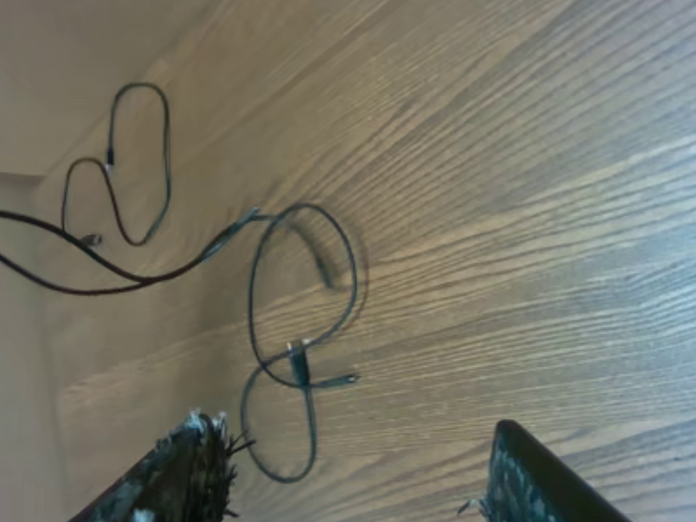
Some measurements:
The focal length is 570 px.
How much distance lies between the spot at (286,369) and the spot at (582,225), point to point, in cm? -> Roughly 33.4 centimetres.
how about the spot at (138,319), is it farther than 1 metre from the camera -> No
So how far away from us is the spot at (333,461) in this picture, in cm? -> It's 54.6 centimetres away.
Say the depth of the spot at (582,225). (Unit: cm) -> I'd say 38.1 centimetres.
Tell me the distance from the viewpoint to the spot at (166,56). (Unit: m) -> I'd say 0.742 metres.
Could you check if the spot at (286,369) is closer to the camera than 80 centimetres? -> Yes
